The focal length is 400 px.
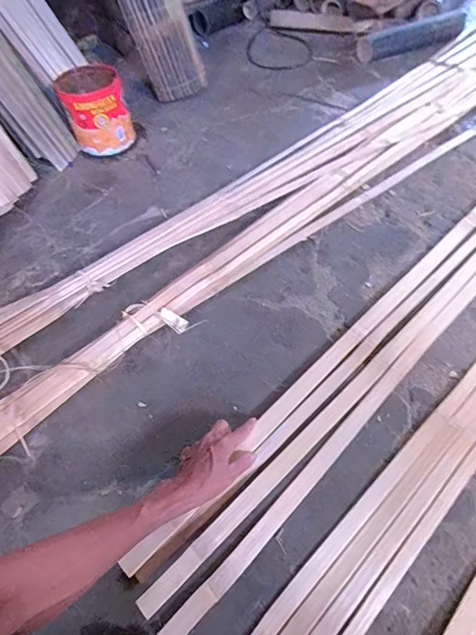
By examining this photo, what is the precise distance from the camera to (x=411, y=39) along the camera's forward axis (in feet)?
4.011

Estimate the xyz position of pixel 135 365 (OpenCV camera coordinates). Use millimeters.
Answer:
(-179, 85, 702)

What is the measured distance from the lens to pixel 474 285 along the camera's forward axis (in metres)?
0.747

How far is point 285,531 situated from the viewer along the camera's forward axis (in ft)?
1.753

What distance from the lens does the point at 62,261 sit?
88.4cm

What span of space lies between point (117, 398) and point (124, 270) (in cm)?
27.7

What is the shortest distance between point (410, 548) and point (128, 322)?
0.563 m

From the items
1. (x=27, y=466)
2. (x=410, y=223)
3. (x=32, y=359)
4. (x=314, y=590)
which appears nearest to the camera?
(x=314, y=590)

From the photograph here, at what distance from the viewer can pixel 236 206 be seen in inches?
34.94

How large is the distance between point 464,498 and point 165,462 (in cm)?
43.9

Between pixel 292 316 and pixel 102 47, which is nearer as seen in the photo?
pixel 292 316

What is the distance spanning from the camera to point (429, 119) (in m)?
1.044

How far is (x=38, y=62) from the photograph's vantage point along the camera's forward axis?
1183 millimetres

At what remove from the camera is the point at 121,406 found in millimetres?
667

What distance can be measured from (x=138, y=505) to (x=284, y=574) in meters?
0.215

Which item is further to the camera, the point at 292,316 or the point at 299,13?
the point at 299,13

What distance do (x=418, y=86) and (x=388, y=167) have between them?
368 mm

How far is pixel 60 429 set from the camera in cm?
64.9

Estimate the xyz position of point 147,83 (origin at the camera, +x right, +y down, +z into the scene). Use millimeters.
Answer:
(-264, -683, 1197)

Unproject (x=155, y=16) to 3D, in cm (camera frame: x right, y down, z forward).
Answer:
(-21.2, -78.4, 107.1)

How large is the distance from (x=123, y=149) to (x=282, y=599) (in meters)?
1.060

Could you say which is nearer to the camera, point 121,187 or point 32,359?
point 32,359

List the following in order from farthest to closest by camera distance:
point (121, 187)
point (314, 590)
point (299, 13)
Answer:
point (299, 13) → point (121, 187) → point (314, 590)
